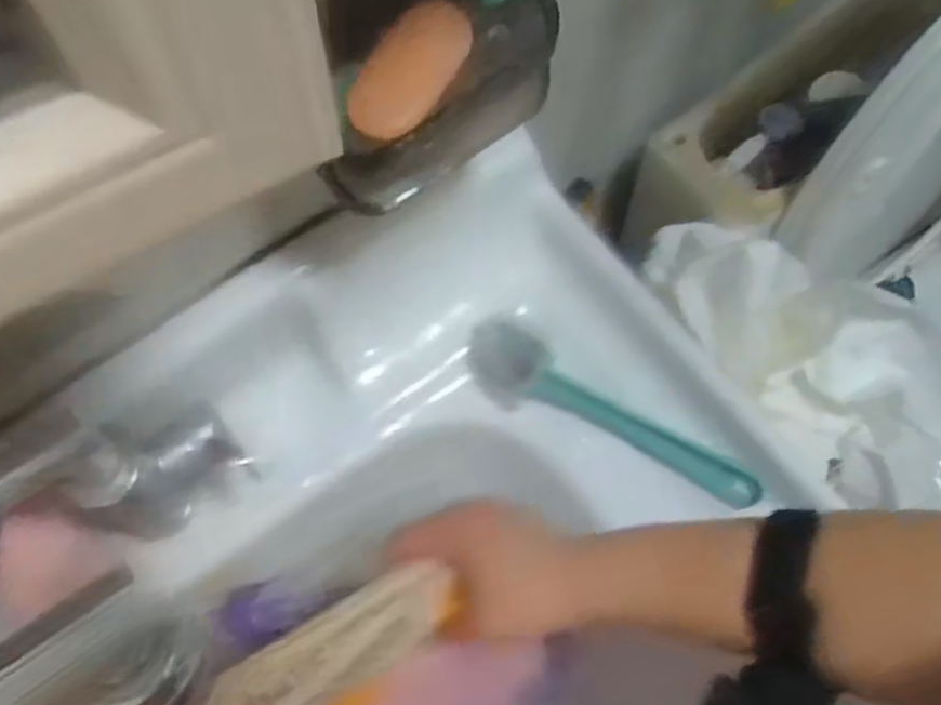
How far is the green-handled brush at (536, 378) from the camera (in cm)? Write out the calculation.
Edges: (471, 334), (740, 511)
True size parallel to the image plane ≈ 21.4 cm
Size in the image = √((740 − 471)² + (511 − 334)²) = 322 px
Focal length ≈ 870 px
Distance from the camera = focal length × true size ÷ size in the image = 870 × 21.4 ÷ 322 = 57.8 cm
